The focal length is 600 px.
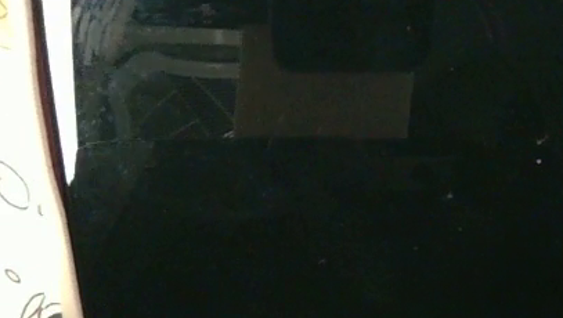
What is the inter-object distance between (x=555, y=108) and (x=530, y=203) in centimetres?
1.4

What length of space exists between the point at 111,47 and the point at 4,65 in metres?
0.021

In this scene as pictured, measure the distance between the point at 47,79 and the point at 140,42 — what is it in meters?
0.014

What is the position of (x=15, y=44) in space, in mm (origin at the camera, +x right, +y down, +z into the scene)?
(-38, -16, 87)

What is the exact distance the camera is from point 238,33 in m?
0.078

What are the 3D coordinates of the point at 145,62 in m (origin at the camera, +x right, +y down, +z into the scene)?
(-0.018, -0.013, 0.080)

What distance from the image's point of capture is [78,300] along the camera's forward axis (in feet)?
0.290

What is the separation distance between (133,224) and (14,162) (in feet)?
0.079

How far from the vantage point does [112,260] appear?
0.086 m

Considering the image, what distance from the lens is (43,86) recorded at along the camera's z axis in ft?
0.270

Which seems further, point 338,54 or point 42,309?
point 42,309

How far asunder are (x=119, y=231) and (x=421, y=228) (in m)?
0.042

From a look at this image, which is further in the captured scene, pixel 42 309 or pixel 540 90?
pixel 42 309

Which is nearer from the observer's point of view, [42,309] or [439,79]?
[439,79]

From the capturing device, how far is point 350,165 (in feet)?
0.267

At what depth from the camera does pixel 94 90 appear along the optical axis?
0.266 ft

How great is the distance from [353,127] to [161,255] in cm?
3.2

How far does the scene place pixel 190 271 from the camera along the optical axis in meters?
0.086

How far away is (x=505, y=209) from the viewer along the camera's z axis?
0.082 metres

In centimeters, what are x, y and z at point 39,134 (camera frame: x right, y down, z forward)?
(-3.4, -0.4, 8.7)

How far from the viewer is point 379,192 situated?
0.082 m
